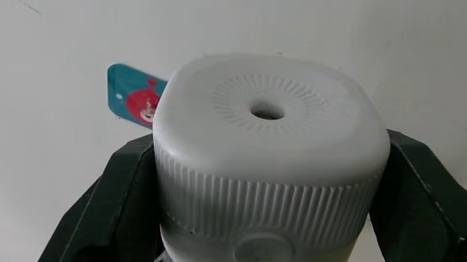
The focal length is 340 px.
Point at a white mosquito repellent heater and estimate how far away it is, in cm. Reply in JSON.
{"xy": [271, 144], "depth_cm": 6.9}
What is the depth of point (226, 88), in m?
0.09
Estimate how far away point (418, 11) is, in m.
0.18
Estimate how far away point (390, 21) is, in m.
0.19
